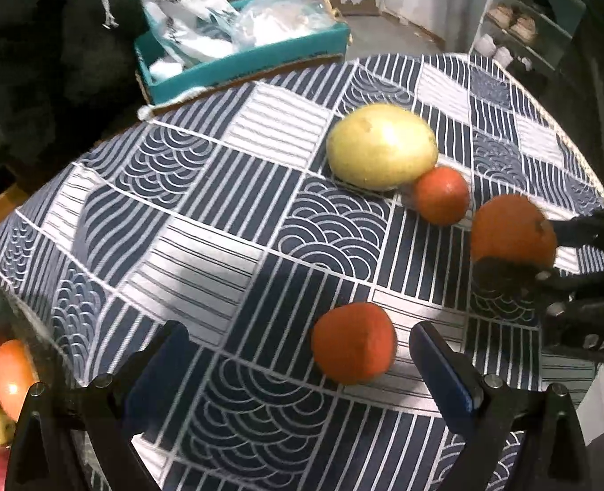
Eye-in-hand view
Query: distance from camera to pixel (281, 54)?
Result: The depth is 0.348 metres.
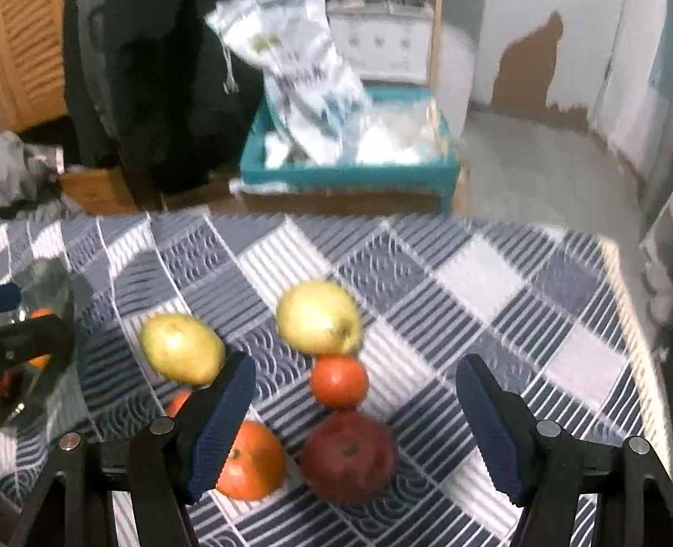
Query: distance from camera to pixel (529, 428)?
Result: The depth is 0.070 metres.
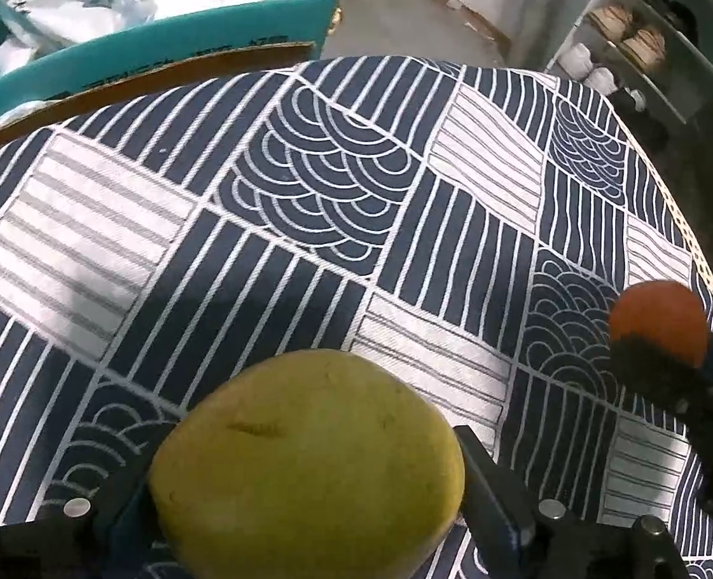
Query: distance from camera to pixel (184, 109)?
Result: The depth is 0.138 metres.
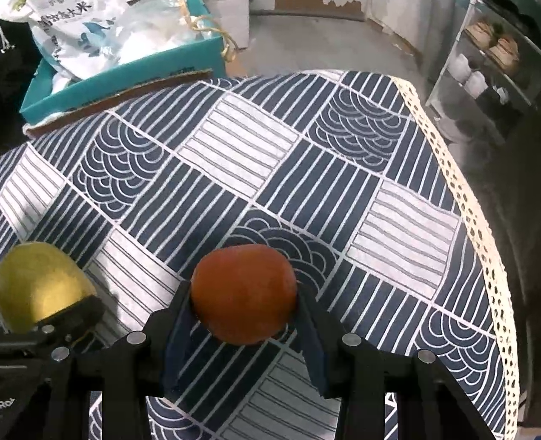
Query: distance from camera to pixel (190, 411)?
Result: The depth is 0.124 metres.
